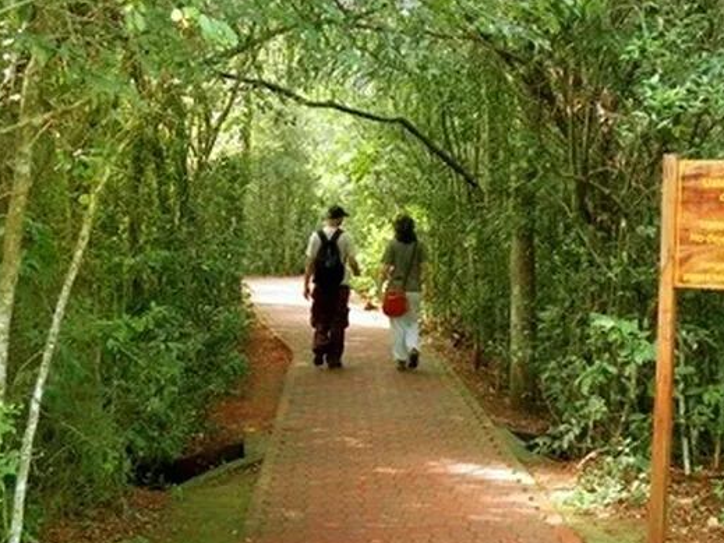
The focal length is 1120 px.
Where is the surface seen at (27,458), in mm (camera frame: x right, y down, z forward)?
(-1353, 755, 4498)

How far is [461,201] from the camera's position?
553 inches

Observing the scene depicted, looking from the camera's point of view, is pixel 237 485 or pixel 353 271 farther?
pixel 353 271

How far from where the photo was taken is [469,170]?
1334 centimetres

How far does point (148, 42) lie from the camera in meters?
4.13

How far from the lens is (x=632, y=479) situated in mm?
7581

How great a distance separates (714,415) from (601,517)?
113cm

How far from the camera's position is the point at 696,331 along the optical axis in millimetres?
7235

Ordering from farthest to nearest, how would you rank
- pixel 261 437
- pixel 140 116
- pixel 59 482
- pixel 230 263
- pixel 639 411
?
pixel 230 263
pixel 261 437
pixel 639 411
pixel 59 482
pixel 140 116

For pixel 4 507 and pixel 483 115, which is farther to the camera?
pixel 483 115

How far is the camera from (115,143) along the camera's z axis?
4.85 m

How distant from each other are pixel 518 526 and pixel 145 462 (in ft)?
9.48

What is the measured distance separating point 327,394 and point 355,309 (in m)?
9.29

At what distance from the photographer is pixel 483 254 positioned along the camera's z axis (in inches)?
513

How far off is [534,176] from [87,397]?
15.9 feet

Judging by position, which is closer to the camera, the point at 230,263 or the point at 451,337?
the point at 230,263

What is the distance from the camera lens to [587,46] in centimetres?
822

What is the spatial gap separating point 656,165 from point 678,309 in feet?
3.81

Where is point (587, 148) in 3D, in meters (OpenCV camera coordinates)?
(1.73, -0.94, 8.58)

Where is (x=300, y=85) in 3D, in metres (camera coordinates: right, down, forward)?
(-0.64, -1.92, 11.55)

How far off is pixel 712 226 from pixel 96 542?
13.0 ft

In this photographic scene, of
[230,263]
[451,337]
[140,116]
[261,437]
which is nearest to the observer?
[140,116]

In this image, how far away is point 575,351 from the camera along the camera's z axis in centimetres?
886
